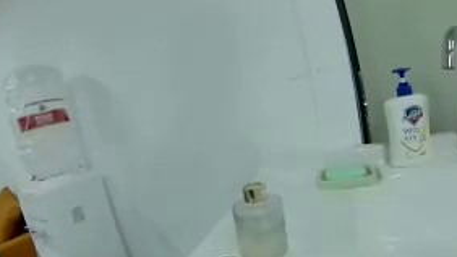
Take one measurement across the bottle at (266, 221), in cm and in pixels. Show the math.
True size: about 6.1 cm
Edge pixels: (236, 227), (284, 219)
Apparent size = sqrt((284 - 236)^2 + (227 - 219)^2) = 49 px
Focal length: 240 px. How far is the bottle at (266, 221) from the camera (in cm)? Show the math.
Depth = focal length * true size / apparent size = 240 * 6.1 / 49 = 29.9 cm
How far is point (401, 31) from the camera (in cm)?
54.9
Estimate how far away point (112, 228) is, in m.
1.00
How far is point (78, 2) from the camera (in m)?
0.94
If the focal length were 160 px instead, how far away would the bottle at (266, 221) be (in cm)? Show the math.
Depth = focal length * true size / apparent size = 160 * 6.1 / 49 = 19.9 cm
